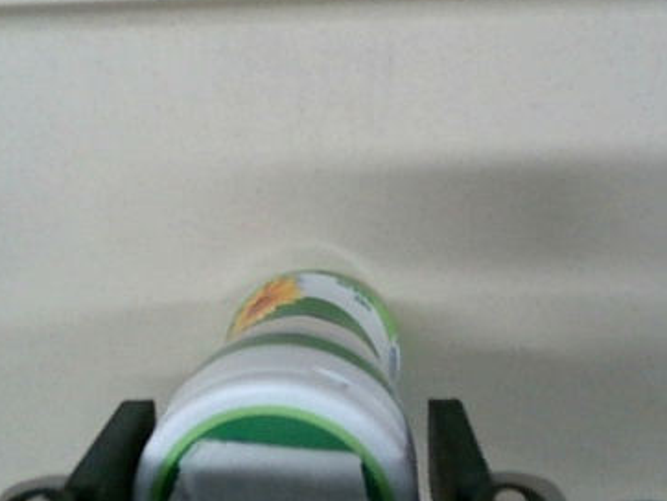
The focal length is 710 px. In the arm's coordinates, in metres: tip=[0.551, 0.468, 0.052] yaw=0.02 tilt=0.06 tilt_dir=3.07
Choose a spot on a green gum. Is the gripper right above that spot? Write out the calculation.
Green gum: at (279, 472)
Where the gripper would land: (293, 423)
Gap right in the picture ≈ 0.001 m
Gap up in the picture ≈ 0.004 m
Picture right, in the arm's axes = (cos(yaw), sin(yaw)) = (cos(0.02), sin(0.02)) = (1.000, 0.020)
Picture up, in the arm's axes = (-sin(yaw), cos(yaw)) = (-0.020, 1.000)
Move = gap right * picture right + gap up * picture up = 0.001 * (1.000, 0.020) + 0.004 * (-0.020, 1.000) = (0.001, 0.004) m
New position = tip + move = (0.551, 0.468) + (0.001, 0.004) = (0.552, 0.472) m
Length of the move = sqrt(0.001^2 + 0.004^2) = 0.004 m
Lined up (within 0.02 m)? 0.004 < 0.02, so yes
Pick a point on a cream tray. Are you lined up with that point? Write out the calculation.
Cream tray: at (625, 196)
Where the gripper would land: (293, 423)
Gap right in the picture ≈ 0.090 m
Gap up in the picture ≈ 0.039 m
Picture right, in the arm's axes = (cos(yaw), sin(yaw)) = (cos(0.02), sin(0.02)) = (1.000, 0.020)
Picture up, in the arm's axes = (-sin(yaw), cos(yaw)) = (-0.020, 1.000)
Move = gap right * picture right + gap up * picture up = 0.090 * (1.000, 0.020) + 0.039 * (-0.020, 1.000) = (0.089, 0.041) m
New position = tip + move = (0.551, 0.468) + (0.089, 0.041) = (0.640, 0.509) m
Length of the move = sqrt(0.089^2 + 0.041^2) = 0.098 m
Lined up (within 0.02 m)? 0.098 >= 0.02, so no
